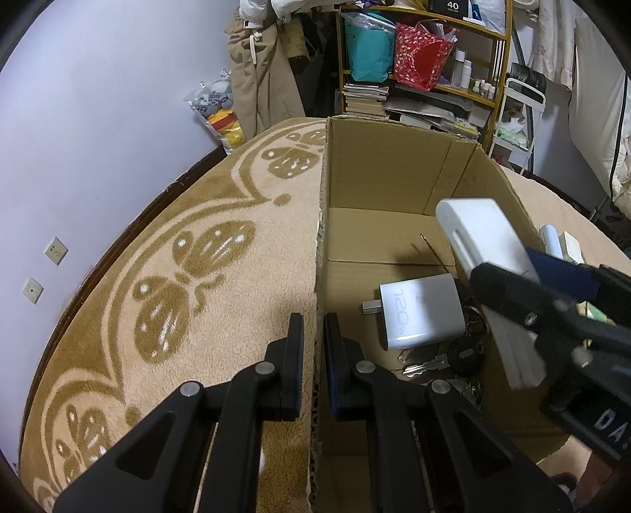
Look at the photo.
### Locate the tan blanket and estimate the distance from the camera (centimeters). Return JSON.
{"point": [166, 244], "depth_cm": 27.6}

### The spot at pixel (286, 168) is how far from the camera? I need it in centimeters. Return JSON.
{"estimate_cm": 35.0}

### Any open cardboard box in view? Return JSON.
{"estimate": true}

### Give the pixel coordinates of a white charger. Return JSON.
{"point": [421, 312]}

